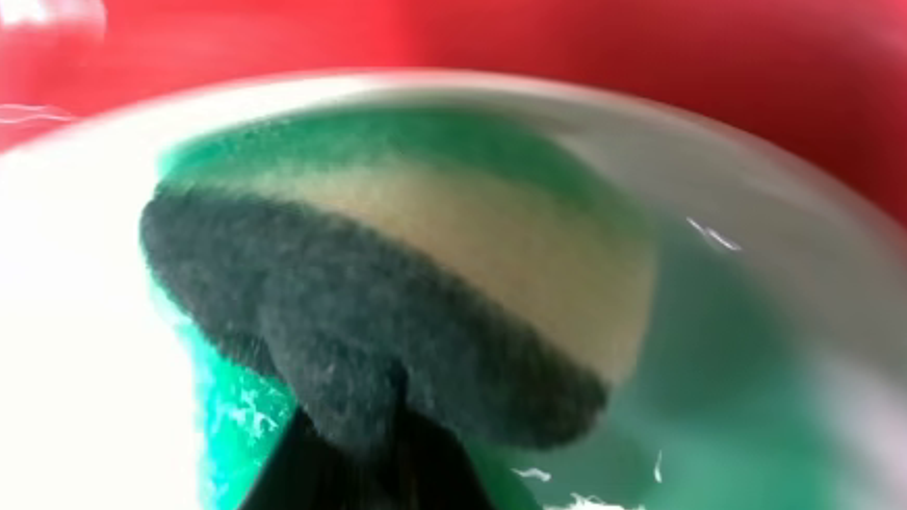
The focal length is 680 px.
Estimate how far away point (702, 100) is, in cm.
9.6
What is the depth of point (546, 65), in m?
0.09
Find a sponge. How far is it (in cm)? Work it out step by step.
Location: (400, 255)
Edge pixels: (238, 361), (651, 240)
Apparent size = √((651 − 238)² + (361 − 240)²) = 430 px
Actual size ≈ 6.3 cm
Distance = focal length × actual size ÷ apparent size = 680 × 6.3 ÷ 430 = 10.0 cm
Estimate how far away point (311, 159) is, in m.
0.09
